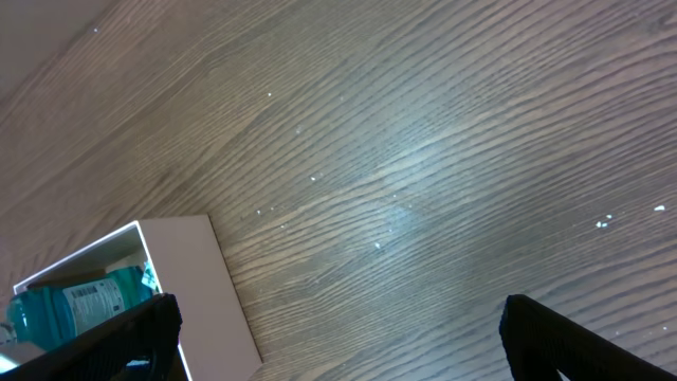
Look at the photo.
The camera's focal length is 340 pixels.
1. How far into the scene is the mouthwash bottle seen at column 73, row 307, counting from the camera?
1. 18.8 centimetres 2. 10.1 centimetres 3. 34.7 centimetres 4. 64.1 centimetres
3
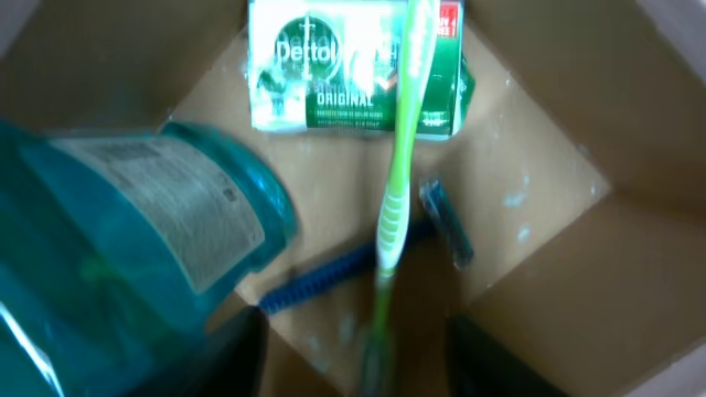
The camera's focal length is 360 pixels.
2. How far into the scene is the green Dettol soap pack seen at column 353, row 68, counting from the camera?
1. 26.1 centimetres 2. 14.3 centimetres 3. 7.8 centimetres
2
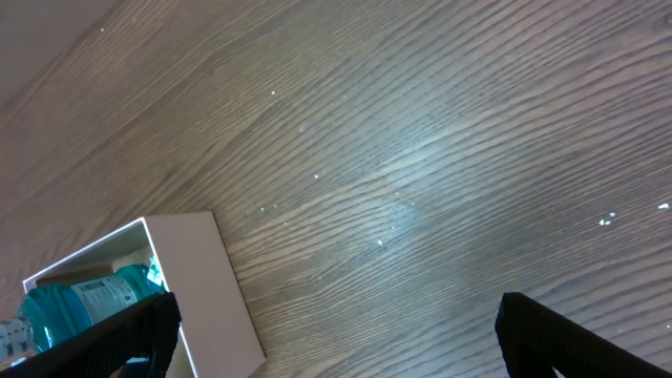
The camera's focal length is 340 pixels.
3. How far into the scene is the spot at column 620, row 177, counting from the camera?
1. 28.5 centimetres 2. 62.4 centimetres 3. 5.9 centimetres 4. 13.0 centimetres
1
